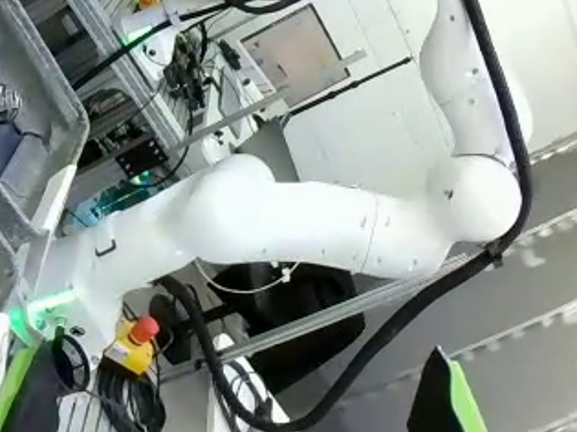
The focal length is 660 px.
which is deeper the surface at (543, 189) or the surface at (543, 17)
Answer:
The surface at (543, 189)
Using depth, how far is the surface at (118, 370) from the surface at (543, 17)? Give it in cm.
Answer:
241.3 cm
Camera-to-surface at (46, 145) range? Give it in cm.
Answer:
82.2 cm
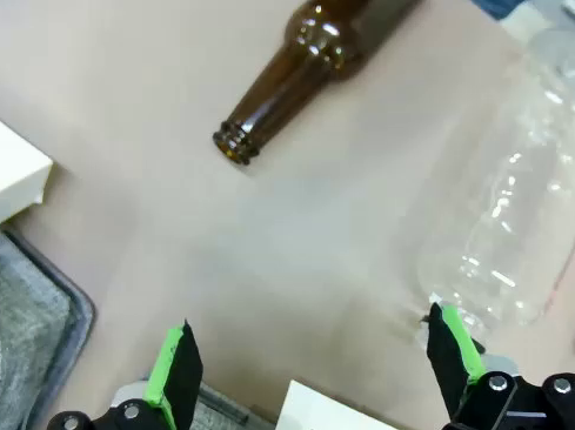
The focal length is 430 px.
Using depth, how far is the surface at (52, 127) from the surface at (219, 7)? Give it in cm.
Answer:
14.8 cm
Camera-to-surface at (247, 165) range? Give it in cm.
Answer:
25.9 cm
